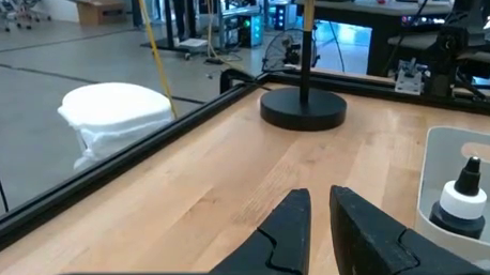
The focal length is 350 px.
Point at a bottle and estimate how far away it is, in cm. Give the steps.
Location: (457, 216)
Endpoints: (453, 232), (478, 157)
Apparent size = sqrt((478 - 453)^2 + (232 - 157)^2) = 79 px
Actual size: about 5.4 cm
Distance from the camera = focal length * actual size / apparent size = 350 * 5.4 / 79 = 23.9 cm
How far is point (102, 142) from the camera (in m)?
1.16
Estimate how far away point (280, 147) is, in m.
0.52
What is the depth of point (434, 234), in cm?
23.3
